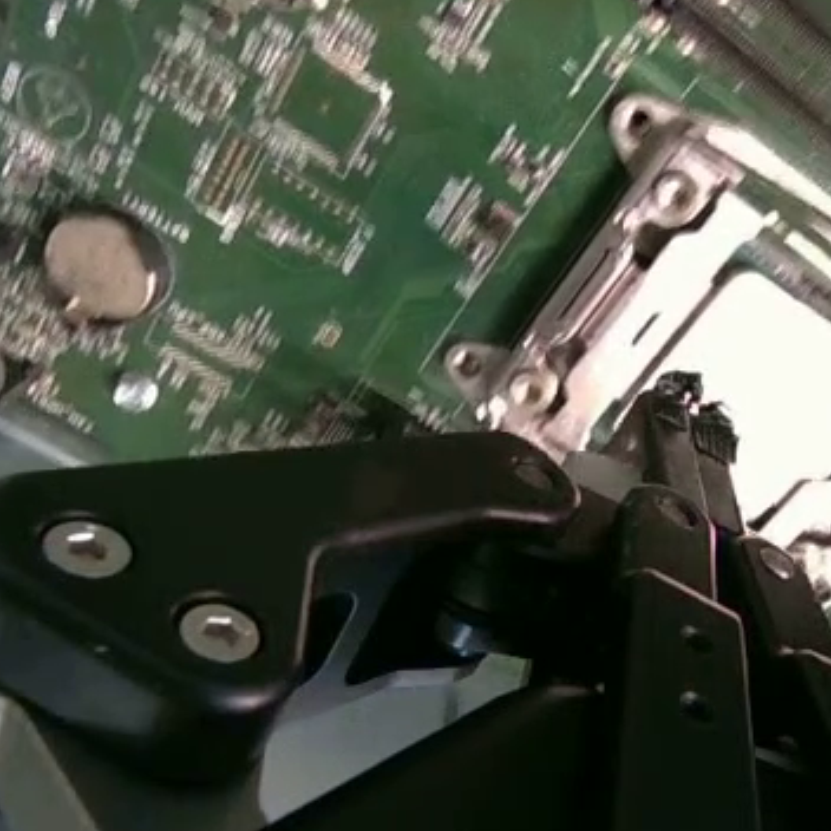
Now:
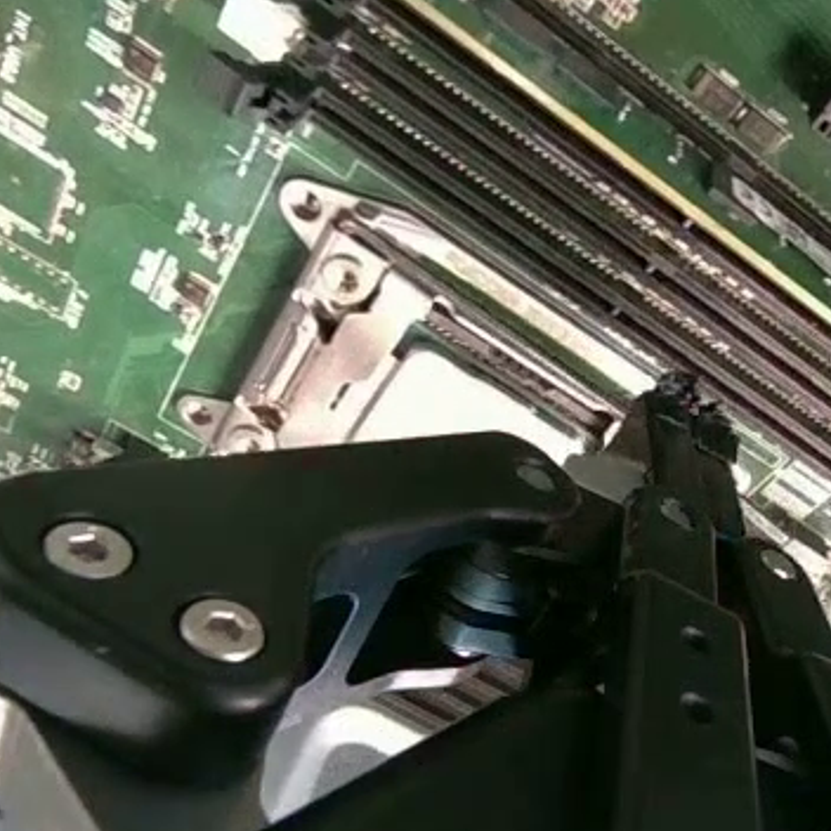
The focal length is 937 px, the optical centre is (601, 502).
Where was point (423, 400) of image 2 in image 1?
[735, 330]
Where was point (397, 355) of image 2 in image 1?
[716, 281]
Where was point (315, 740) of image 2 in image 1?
hidden
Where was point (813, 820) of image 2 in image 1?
on the gripper
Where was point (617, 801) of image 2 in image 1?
on the gripper
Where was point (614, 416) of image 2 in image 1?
out of view
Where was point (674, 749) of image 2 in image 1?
on the gripper
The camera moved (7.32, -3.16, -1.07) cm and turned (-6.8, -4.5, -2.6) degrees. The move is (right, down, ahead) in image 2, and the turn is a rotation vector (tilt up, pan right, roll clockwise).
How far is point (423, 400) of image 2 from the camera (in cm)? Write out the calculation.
In image 1: (735, 330)
Lens distortion: small
With the camera's turn undone = (735, 330) rotated by (6.8, 4.5, 2.6) degrees = (827, 217)
Parallax in x = 827 − 423 = 404 px
Pixels from centre = 827 − 601 = 226 px
Depth = (focal length × move right − pixels from centre × move ahead) / parallax = (937 × 7.32 − 226 × (-1.07)) / 404 = (6858.84 − (-241.82)) / 404 = 7100.66 / 404 = 17.6 cm
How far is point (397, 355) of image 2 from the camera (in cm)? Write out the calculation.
In image 1: (716, 281)
Lens distortion: small
With the camera's turn undone = (716, 281) rotated by (6.8, 4.5, 2.6) degrees = (810, 163)
Parallax in x = 810 − 397 = 413 px
Pixels from centre = 810 − 601 = 209 px
Depth = (focal length × move right − pixels from centre × move ahead) / parallax = (937 × 7.32 − 209 × (-1.07)) / 413 = (6858.84 − (-223.63)) / 413 = 7082.47 / 413 = 17.1 cm
